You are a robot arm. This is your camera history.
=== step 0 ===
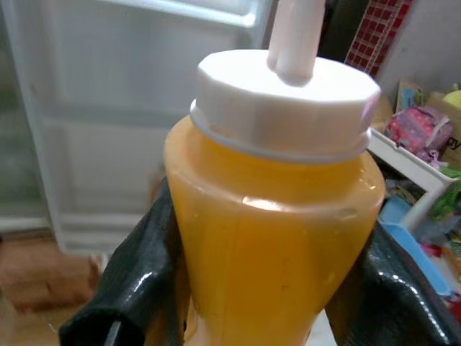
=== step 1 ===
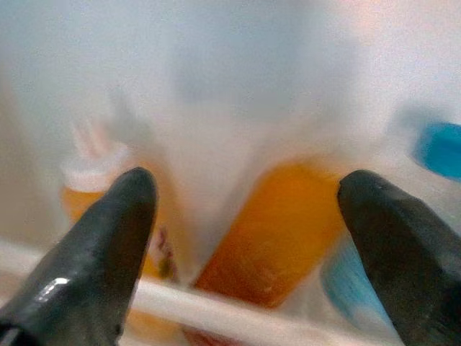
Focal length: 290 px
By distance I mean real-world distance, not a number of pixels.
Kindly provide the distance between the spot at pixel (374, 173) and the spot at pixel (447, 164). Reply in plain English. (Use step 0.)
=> From the spot at pixel (374, 173) to the spot at pixel (447, 164) it is 1.318 meters.
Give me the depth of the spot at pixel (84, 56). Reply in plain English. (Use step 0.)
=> From the lens, the spot at pixel (84, 56) is about 0.478 meters away.
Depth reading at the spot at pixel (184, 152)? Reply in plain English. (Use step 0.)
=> The depth of the spot at pixel (184, 152) is 0.064 meters.
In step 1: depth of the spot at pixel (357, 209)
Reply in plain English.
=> The spot at pixel (357, 209) sits 0.089 meters from the camera.
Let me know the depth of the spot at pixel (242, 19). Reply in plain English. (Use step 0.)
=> The spot at pixel (242, 19) lies at roughly 0.425 meters from the camera.
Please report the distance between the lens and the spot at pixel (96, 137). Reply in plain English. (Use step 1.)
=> The spot at pixel (96, 137) sits 0.178 meters from the camera.
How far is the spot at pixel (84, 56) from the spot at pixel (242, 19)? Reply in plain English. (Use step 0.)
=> Taking depth into account, the spot at pixel (84, 56) and the spot at pixel (242, 19) are 0.267 meters apart.
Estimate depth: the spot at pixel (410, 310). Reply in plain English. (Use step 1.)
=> The camera's distance to the spot at pixel (410, 310) comes out to 0.066 meters.
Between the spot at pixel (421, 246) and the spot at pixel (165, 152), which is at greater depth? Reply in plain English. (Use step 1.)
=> Between the spot at pixel (421, 246) and the spot at pixel (165, 152), the one lying at greater depth is the spot at pixel (165, 152).
